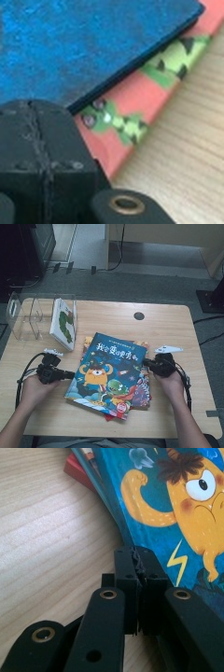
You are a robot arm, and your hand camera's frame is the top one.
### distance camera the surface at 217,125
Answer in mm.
146 millimetres.

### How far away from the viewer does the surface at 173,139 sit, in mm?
143 millimetres.

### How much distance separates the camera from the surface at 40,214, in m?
0.073 metres.

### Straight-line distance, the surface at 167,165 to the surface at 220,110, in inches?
1.0 inches.

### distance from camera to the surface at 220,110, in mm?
149 millimetres.

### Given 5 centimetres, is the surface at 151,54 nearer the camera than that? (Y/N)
N.

